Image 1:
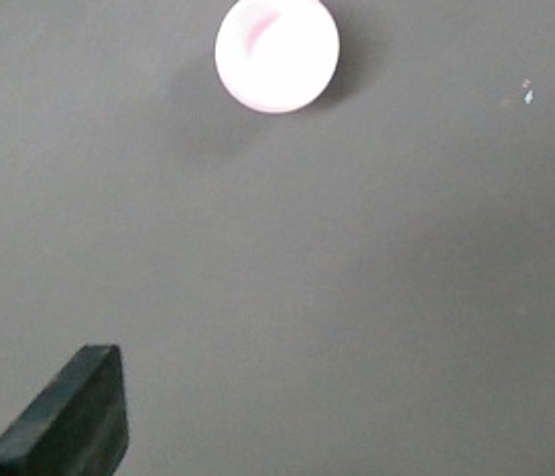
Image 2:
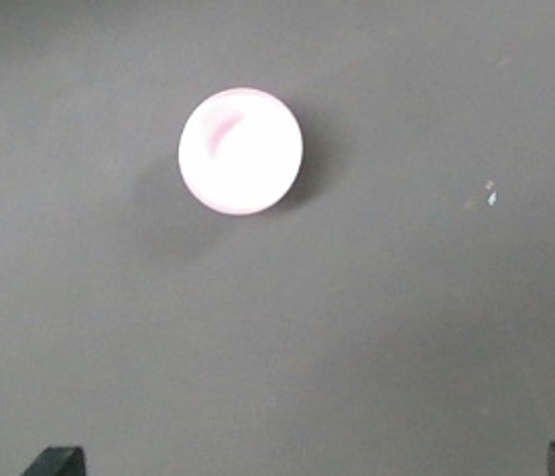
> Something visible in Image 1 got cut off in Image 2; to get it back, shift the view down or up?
down
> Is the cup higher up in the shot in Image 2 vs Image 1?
no
